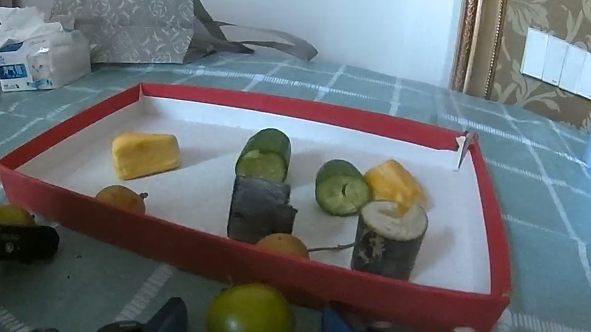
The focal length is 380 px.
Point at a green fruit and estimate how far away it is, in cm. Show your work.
Location: (250, 320)
Endpoints: (206, 328), (294, 328)
Span in pixels = 294 - 206 = 88 px
Real span ≈ 3.3 cm
Distance from the camera = focal length * real span / span in pixels = 380 * 3.3 / 88 = 14.2 cm
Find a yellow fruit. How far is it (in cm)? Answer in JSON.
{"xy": [120, 197], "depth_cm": 19.8}
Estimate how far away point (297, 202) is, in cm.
24.2
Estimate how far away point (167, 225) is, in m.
0.17
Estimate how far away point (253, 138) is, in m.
0.25
